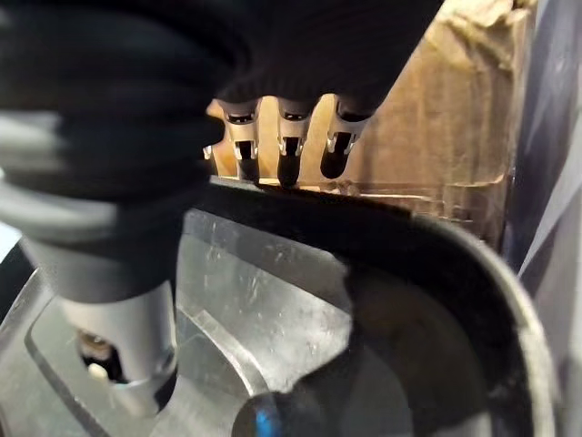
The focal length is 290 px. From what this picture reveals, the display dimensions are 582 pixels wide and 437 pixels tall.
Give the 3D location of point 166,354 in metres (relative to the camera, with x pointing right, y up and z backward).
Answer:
(-0.028, -0.032, -0.074)

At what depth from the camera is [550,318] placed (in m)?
0.118

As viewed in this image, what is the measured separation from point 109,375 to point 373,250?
12.1cm

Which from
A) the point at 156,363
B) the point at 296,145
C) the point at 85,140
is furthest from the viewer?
the point at 296,145

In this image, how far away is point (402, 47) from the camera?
0.070m

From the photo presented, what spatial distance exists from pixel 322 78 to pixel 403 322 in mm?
119

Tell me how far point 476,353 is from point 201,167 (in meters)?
0.127

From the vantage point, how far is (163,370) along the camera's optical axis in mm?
75

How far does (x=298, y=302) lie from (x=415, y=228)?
7.9cm

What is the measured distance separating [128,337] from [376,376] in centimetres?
12.4

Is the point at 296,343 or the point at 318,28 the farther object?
the point at 296,343

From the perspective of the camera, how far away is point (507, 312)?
98 millimetres

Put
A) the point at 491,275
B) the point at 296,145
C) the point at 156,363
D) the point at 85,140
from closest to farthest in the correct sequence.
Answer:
the point at 85,140 < the point at 156,363 < the point at 491,275 < the point at 296,145

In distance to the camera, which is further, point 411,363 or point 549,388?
point 411,363

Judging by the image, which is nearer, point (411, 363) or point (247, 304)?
point (411, 363)

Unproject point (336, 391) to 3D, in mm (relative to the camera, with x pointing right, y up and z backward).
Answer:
(30, -81, -147)

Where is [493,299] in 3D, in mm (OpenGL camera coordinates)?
(79, -25, -105)

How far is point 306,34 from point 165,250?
5.5cm

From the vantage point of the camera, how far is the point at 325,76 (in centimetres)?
7.9

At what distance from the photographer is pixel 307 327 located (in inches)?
6.45

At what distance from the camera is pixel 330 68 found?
0.249 ft

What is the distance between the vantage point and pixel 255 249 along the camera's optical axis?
0.624ft

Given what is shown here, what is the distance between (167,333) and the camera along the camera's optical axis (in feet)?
0.238
